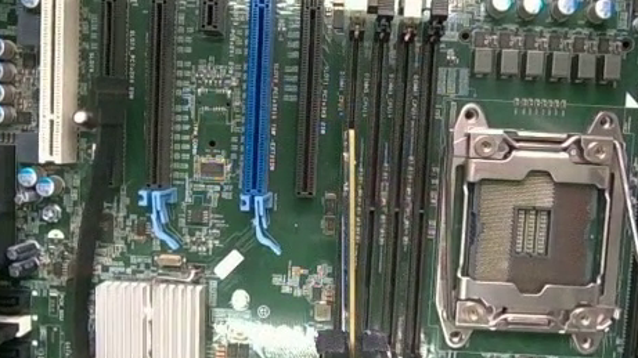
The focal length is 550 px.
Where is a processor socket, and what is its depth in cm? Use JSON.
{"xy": [529, 201], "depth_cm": 22.6}
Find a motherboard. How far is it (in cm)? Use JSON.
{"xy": [440, 104], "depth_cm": 22.6}
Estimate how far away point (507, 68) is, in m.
0.219
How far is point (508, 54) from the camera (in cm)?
21.9
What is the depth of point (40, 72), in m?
0.213
